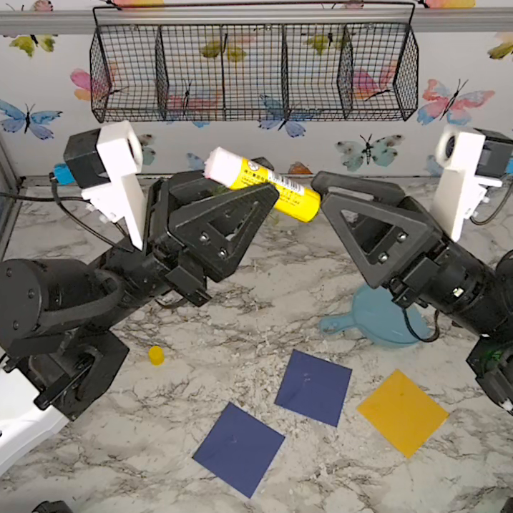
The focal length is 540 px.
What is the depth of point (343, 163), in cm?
125.4
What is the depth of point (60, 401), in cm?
44.4
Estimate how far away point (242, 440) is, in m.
0.871
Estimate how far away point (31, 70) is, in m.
1.045
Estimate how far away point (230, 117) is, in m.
0.968
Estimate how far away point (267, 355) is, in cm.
96.4
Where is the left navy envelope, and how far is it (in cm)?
(239, 447), 86.8 cm
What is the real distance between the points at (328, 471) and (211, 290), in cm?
38.7
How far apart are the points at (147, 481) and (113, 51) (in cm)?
73.3
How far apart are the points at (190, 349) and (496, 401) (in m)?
0.598
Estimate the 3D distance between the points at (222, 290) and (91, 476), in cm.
39.4
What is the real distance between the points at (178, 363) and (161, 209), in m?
0.600
